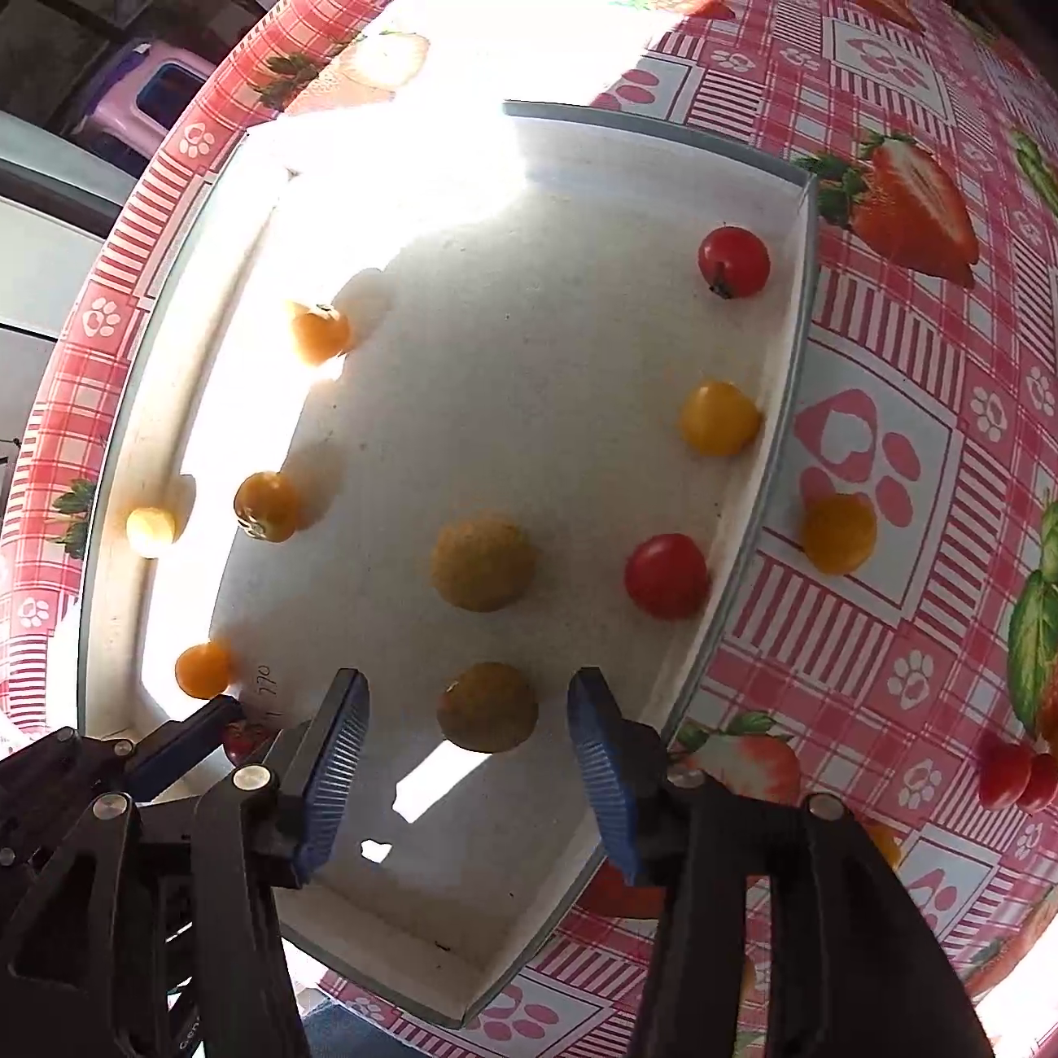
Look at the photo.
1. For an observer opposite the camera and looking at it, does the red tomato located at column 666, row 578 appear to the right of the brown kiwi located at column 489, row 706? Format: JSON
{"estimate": "no"}
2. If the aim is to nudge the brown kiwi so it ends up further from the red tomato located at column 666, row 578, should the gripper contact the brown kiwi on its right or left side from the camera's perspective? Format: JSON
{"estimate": "right"}
